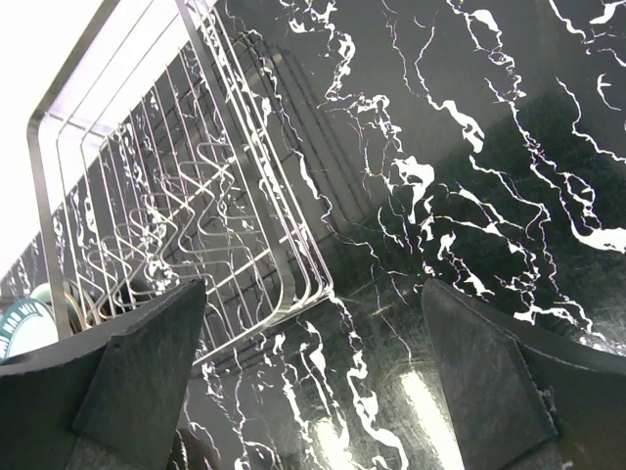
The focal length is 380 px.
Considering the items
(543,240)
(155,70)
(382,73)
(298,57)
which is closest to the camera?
(543,240)

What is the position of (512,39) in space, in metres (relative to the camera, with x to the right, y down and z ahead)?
(0.147, -0.150, 0.285)

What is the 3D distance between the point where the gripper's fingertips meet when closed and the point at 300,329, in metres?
0.232

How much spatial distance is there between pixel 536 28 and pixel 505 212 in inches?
5.36

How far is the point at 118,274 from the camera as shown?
1.816ft

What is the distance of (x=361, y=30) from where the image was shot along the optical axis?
360 millimetres

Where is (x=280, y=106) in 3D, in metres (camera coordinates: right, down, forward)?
(-0.039, -0.142, 0.409)

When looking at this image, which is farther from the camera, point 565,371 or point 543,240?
point 543,240

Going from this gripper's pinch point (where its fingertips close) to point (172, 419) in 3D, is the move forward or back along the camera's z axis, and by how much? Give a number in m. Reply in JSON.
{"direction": "back", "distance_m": 0.032}

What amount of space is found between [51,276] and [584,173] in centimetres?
51.9

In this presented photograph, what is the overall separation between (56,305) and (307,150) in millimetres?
323

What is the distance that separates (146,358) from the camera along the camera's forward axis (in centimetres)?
10.0

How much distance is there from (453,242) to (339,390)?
0.163 meters

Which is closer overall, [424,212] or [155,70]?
[424,212]

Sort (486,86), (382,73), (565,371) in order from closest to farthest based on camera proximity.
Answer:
(565,371) → (486,86) → (382,73)

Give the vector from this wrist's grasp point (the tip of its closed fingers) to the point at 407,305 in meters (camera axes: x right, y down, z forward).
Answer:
(0.076, 0.034, 0.164)

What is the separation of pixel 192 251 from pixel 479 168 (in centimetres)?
33.2

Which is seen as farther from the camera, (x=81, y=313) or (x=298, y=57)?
(x=81, y=313)

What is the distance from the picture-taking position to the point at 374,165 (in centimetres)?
34.1

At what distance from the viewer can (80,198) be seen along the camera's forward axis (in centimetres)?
63.9

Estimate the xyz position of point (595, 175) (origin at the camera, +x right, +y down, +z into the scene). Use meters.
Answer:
(0.184, -0.042, 0.250)

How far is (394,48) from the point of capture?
33.9 cm

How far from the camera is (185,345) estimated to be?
0.422 ft

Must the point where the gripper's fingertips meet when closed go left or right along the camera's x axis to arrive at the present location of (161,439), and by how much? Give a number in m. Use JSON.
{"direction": "left", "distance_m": 0.043}

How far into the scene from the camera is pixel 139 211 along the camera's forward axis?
53.6 cm

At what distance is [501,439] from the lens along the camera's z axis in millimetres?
88

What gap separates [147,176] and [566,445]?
561 millimetres
